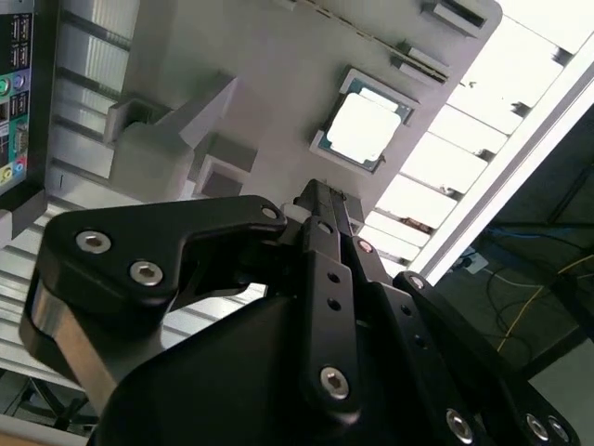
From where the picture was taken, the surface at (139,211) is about 86 mm away.
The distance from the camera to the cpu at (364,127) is 262 mm.
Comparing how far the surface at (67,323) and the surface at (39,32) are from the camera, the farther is the surface at (39,32).
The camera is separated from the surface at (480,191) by 308 mm.
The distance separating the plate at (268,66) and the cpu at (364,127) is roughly 80 mm.
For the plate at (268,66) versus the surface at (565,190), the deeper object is the surface at (565,190).
